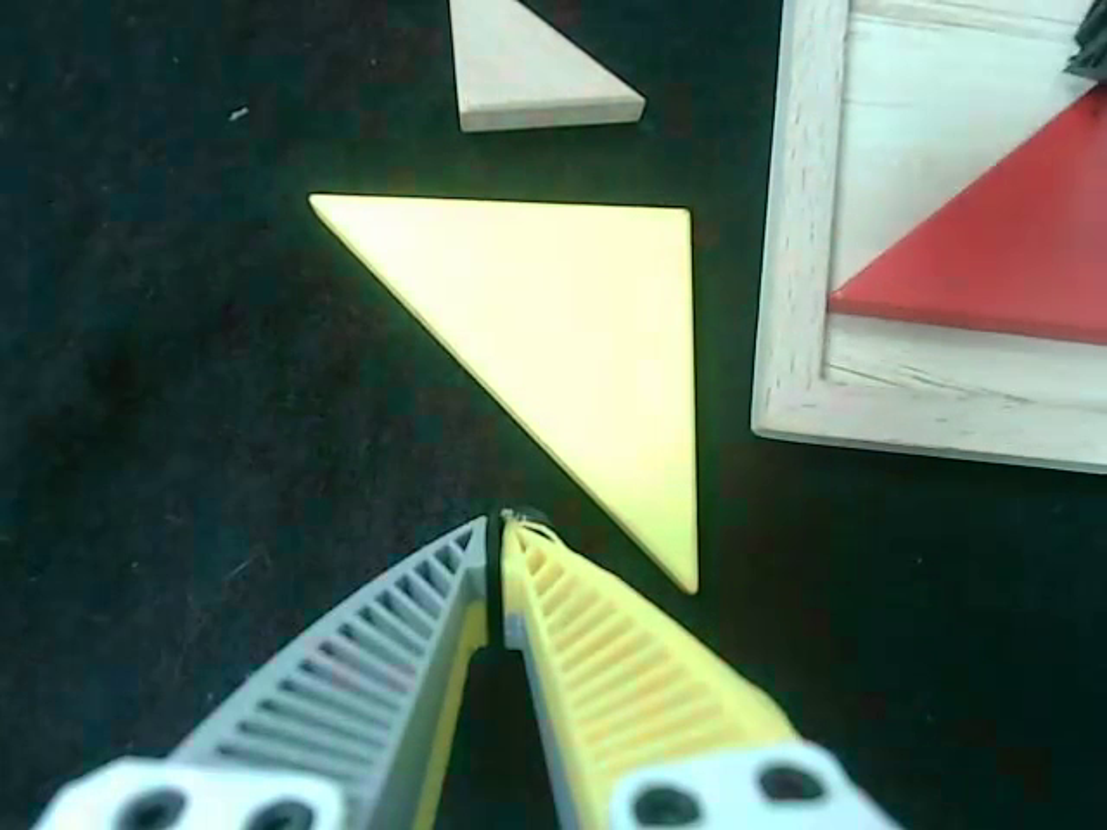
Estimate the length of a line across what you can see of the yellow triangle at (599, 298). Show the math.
True size ≈ 4.9 cm
Opposite edges: (497, 399), (687, 213)
Size in pixels = √((687 - 497)² + (399 - 213)²) = 266 px
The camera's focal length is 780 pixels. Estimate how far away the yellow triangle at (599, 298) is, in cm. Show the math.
Depth = focal length × true size / size in pixels = 780 × 4.9 / 266 = 14.4 cm
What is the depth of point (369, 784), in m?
0.077
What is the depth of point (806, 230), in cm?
14.3
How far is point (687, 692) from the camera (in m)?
0.087
